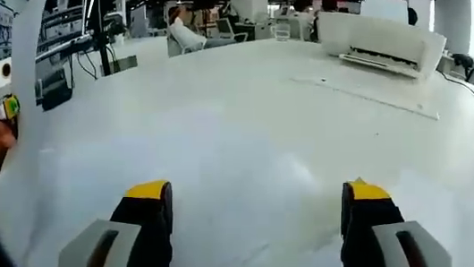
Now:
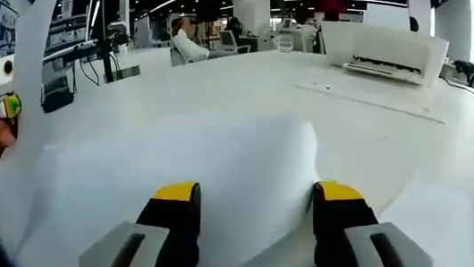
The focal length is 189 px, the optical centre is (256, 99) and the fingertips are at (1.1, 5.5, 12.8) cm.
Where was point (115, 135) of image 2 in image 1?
[111, 135]
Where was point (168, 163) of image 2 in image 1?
[160, 163]
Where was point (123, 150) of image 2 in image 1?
[119, 150]
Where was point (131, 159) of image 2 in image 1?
[126, 160]
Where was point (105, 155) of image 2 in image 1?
[101, 156]
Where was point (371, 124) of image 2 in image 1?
[362, 121]
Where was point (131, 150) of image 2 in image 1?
[126, 151]
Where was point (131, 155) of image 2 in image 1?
[126, 155]
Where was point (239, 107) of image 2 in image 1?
[230, 103]
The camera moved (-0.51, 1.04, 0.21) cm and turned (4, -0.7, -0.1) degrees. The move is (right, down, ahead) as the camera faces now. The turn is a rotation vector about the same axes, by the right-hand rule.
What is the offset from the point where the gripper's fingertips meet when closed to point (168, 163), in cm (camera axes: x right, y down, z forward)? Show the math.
Same point in image 1: (160, 163)
Lens distortion: too large to triangulate
Estimated depth ~ 13.4 cm
Right of the camera ~ -7.0 cm
Down from the camera ~ 5.1 cm
From the fingertips = (right, down, depth) - fingertips = (-7.0, 5.1, 13.4) - (1.1, 5.5, 12.8) = (-8.1, -0.4, 0.6) cm
Between the fingers? no
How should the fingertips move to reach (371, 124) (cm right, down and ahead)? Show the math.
Same point in image 1: (362, 121)
Lens distortion: too large to triangulate
Estimated depth ~ 20.3 cm
Right of the camera ~ 14.4 cm
Down from the camera ~ 3.2 cm
From the fingertips = (right, down, depth) - fingertips = (14.4, 3.2, 20.3) - (1.1, 5.5, 12.8) = (13.3, -2.3, 7.5) cm
Between the fingers? no
